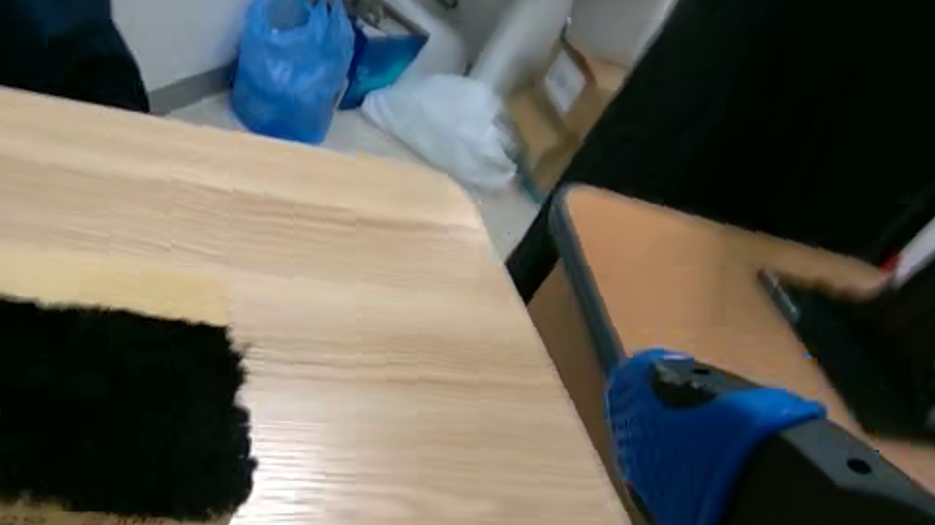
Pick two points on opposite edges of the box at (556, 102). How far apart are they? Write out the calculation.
Real size ≈ 31.0 cm
Edges: (521, 156), (589, 55)
Apparent size = √((589 − 521)² + (156 − 55)²) = 122 px
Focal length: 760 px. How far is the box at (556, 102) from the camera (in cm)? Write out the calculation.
Distance = focal length × real size / apparent size = 760 × 31.0 / 122 = 193.1 cm
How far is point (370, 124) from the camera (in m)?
2.02
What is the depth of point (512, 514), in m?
0.41
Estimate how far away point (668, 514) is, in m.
0.10
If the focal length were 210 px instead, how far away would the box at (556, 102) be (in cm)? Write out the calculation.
Distance = focal length × real size / apparent size = 210 × 31.0 / 122 = 53.4 cm
